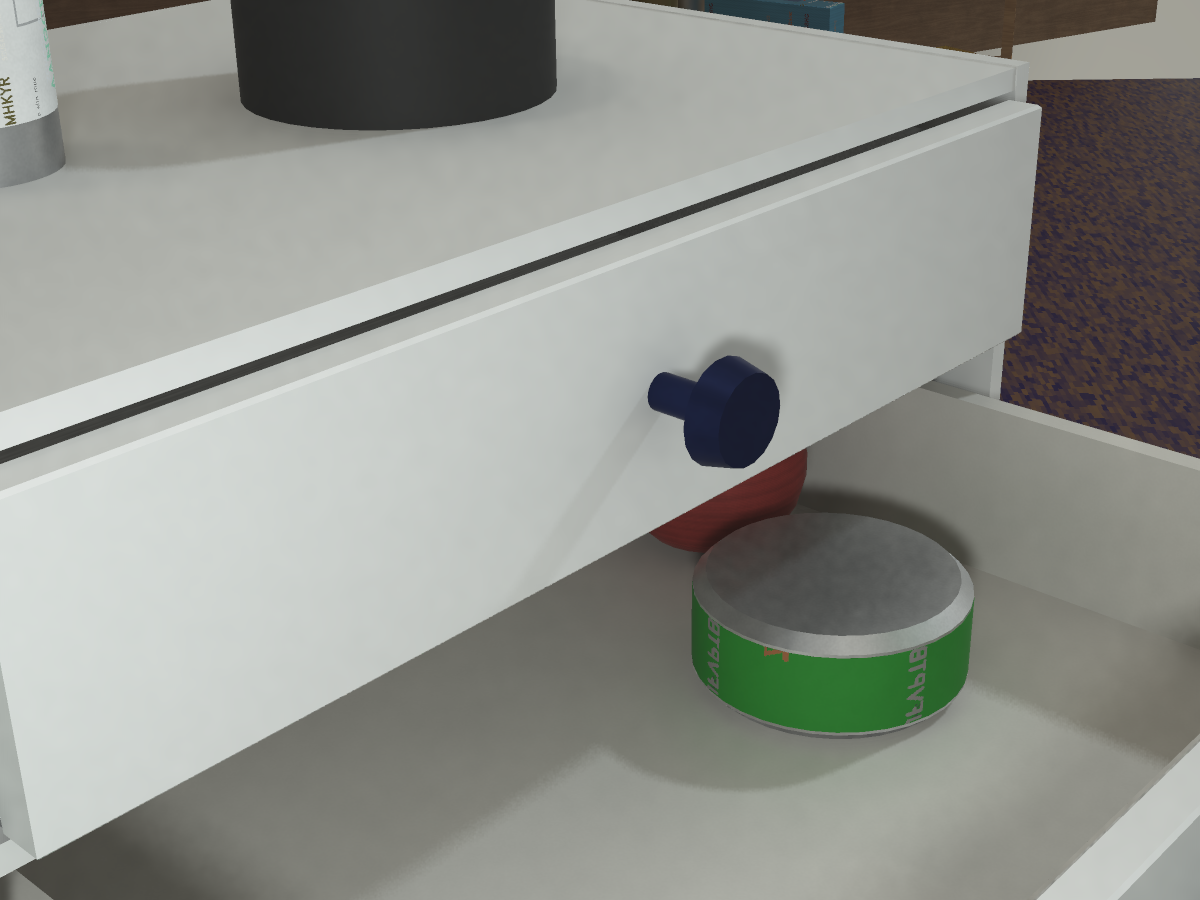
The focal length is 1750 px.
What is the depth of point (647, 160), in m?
0.454
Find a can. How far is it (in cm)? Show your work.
Location: (831, 625)
Edges: (692, 623), (971, 628)
Size in pixels = sqrt((971 - 692)^2 + (628 - 623)^2) = 279 px
Real size ≈ 8.2 cm
Depth = focal length * real size / size in pixels = 1750 * 8.2 / 279 = 51.4 cm
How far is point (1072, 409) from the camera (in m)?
3.007
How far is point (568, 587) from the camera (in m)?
0.594
